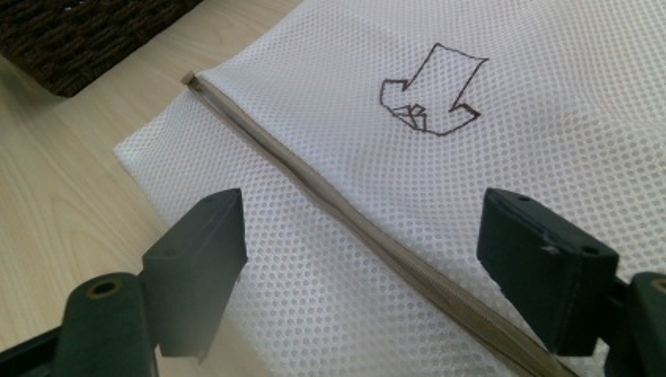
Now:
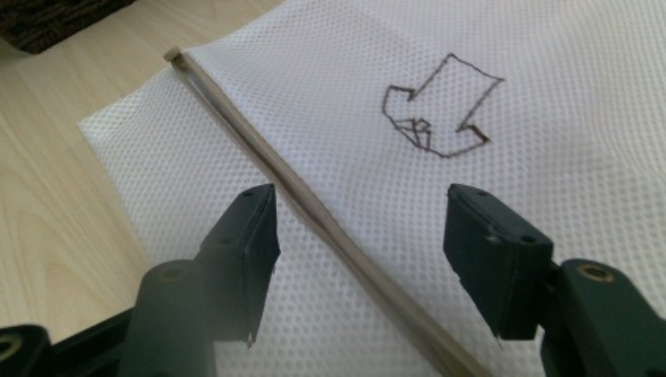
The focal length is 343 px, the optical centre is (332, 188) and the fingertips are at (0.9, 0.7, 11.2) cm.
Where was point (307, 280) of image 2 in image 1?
[326, 256]
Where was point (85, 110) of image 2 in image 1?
[117, 137]
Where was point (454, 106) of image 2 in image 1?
[445, 89]
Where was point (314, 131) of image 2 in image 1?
[320, 126]
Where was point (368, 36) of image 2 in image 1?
[360, 39]
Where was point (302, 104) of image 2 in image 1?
[306, 105]
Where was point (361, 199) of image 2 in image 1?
[366, 179]
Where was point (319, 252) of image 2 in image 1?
[334, 230]
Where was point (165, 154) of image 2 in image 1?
[191, 165]
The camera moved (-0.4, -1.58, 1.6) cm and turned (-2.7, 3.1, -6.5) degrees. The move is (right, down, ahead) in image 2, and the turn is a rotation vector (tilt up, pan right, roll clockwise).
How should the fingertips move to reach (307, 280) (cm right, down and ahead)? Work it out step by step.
Same point in image 1: (326, 256)
Lens distortion: small
Corrected for the turn = (326, 256) rotated by (2.7, -3.1, 6.5) degrees = (301, 237)
Parallax in y = 237 - 280 = -43 px
Pixels from centre = 237 - 188 = 49 px
Depth = (focal length * move down - pixels from centre * move ahead) / parallax = (343 * (-1.58) - 49 * 1.6) / (-43) = (-541.94 - 78.4) / (-43) = -620.34 / (-43) = 14.4 cm
Right of the camera = (x - centre x) * depth / focal length = (307 - 332) * 14.4 / 343 = -1.0 cm
Down from the camera = (y - centre y) * depth / focal length = (280 - 188) * 14.4 / 343 = 3.9 cm
Offset = (right, down, depth) - fingertips = (-1.0, 3.9, 14.4) - (0.9, 0.7, 11.2) = (-1.9, 3.2, 3.2) cm
Would closing now pinch that exact spot? no
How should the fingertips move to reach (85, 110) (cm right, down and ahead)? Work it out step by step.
Same point in image 1: (117, 137)
Lens distortion: small
Corrected for the turn = (117, 137) rotated by (2.7, -3.1, 6.5) degrees = (96, 92)
Parallax in y = 92 - 110 = -18 px
Pixels from centre = 92 - 188 = -96 px
Depth = (focal length * move down - pixels from centre * move ahead) / parallax = (343 * (-1.58) - (-96) * 1.6) / (-18) = (-541.94 - (-153.6)) / (-18) = -388.34 / (-18) = 21.6 cm
Right of the camera = (x - centre x) * depth / focal length = (85 - 332) * 21.6 / 343 = -15.6 cm
Down from the camera = (y - centre y) * depth / focal length = (110 - 188) * 21.6 / 343 = -4.9 cm
Offset = (right, down, depth) - fingertips = (-15.6, -4.9, 21.6) - (0.9, 0.7, 11.2) = (-16.5, -5.6, 10.4) cm
Would closing now pinch that exact spot? no
